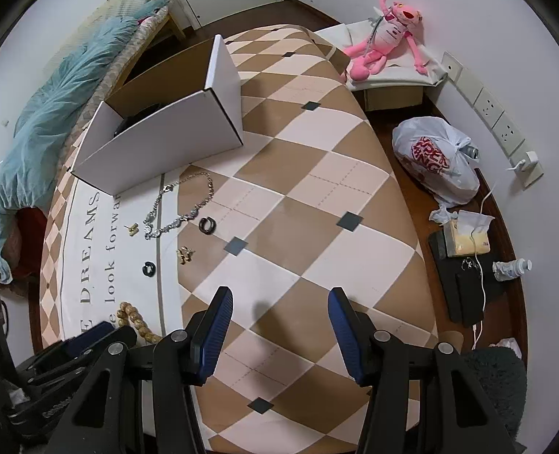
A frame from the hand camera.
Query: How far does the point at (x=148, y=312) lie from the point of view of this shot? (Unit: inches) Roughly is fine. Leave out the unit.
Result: 6
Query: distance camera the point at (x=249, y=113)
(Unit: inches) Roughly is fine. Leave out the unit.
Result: 8
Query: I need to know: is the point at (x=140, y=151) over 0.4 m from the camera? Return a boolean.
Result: False
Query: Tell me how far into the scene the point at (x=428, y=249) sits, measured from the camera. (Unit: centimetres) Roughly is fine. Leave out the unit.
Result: 52
